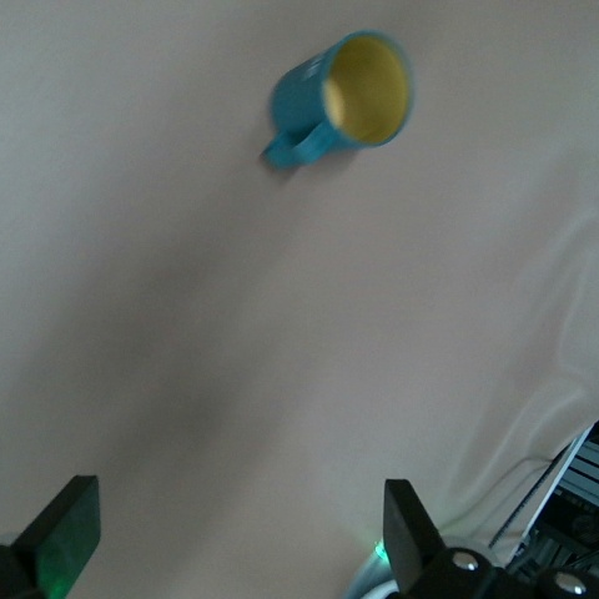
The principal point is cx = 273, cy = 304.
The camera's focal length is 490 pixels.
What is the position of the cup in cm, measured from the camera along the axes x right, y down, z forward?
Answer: (6.4, -18.0, 42.1)
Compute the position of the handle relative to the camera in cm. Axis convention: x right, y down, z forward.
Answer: (1.0, -12.3, 39.7)
